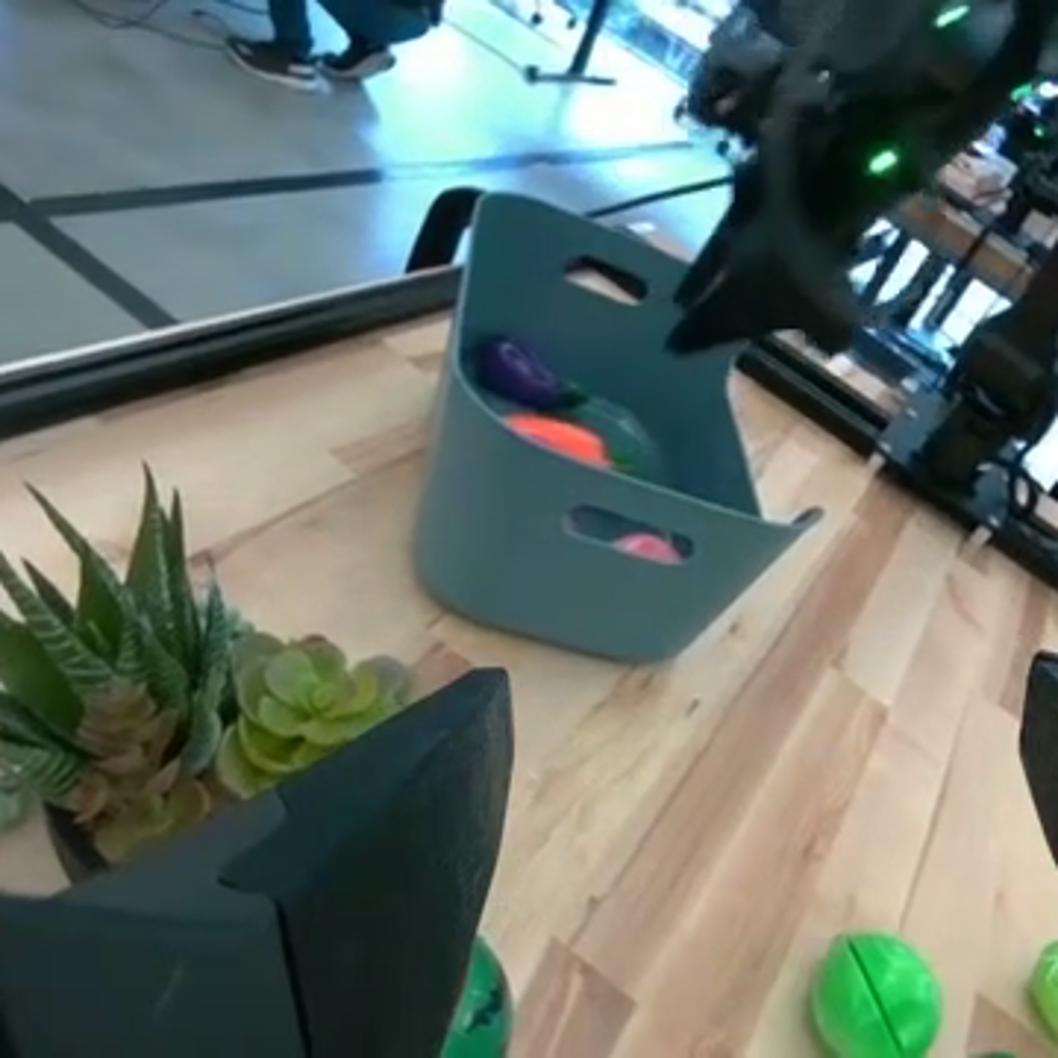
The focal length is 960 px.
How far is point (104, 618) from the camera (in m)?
0.247
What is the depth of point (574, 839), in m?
0.398
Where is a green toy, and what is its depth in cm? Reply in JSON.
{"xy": [877, 1003], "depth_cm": 35.5}
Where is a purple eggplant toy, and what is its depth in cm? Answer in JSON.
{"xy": [509, 371], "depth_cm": 61.1}
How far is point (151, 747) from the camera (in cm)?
24.6
